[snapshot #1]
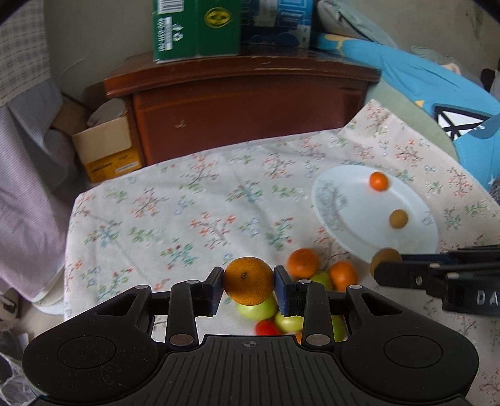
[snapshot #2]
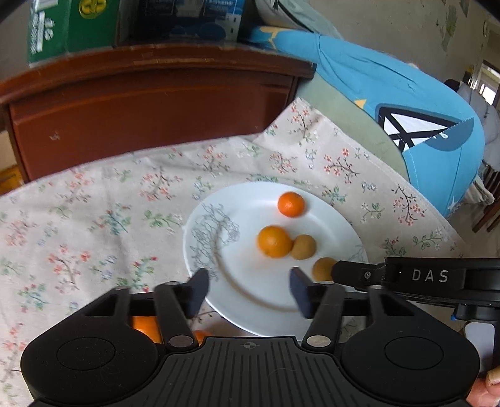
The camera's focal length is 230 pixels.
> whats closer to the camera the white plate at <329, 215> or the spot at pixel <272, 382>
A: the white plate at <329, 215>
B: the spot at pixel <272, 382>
B
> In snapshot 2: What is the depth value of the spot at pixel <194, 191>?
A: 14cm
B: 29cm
B
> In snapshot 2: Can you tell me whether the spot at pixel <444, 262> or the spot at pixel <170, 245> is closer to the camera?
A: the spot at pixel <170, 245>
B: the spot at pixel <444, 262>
B
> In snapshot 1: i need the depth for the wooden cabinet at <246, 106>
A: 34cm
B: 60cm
A
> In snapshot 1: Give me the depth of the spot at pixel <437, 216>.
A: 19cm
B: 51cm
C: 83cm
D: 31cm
D
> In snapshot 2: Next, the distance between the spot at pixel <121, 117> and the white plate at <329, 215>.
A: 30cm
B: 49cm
A
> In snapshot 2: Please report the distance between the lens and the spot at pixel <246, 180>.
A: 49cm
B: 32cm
B
